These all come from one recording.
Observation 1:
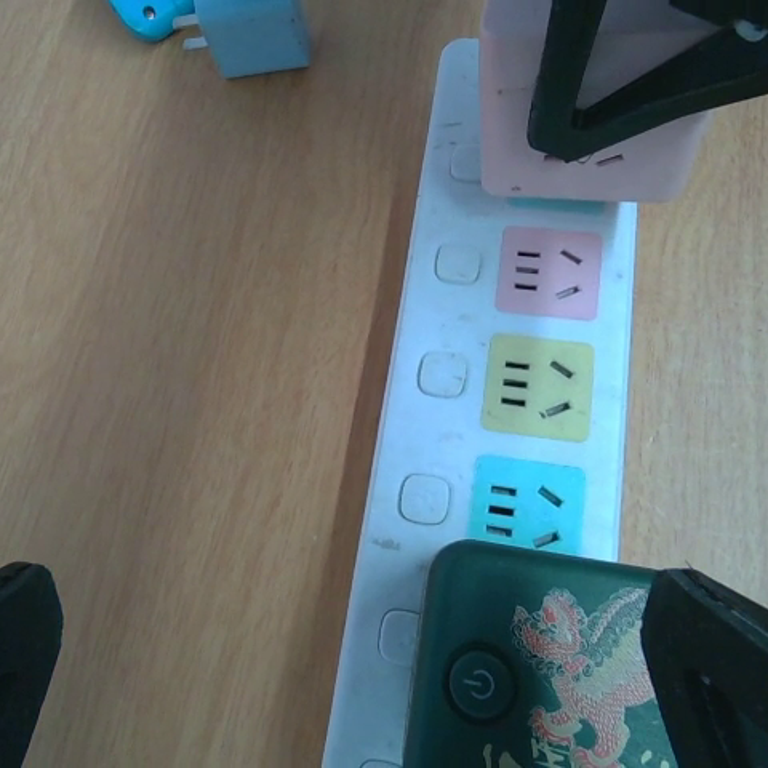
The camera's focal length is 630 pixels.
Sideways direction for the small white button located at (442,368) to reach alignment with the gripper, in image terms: left.
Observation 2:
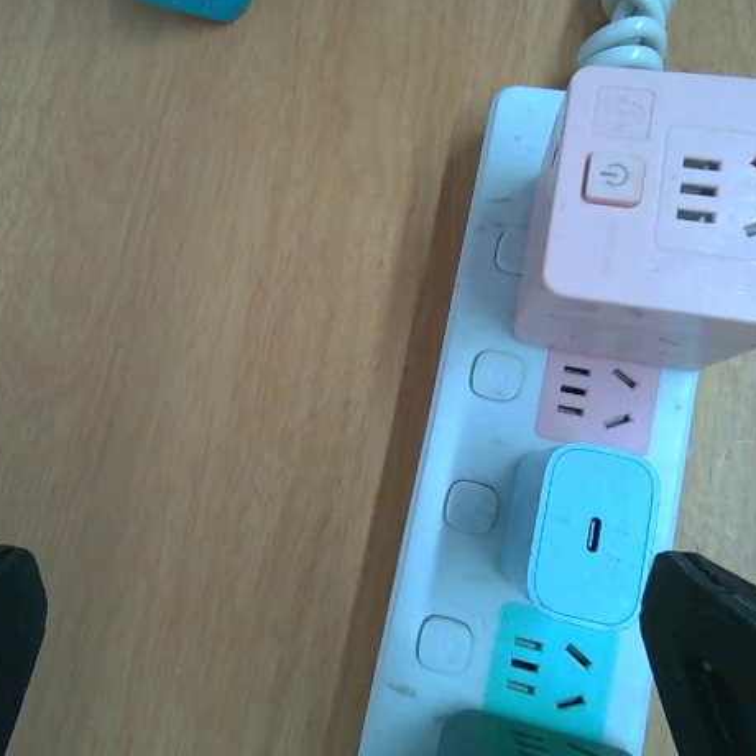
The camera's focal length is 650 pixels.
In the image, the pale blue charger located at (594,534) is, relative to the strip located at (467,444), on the right.
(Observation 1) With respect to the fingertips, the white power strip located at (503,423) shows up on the right side of the frame.
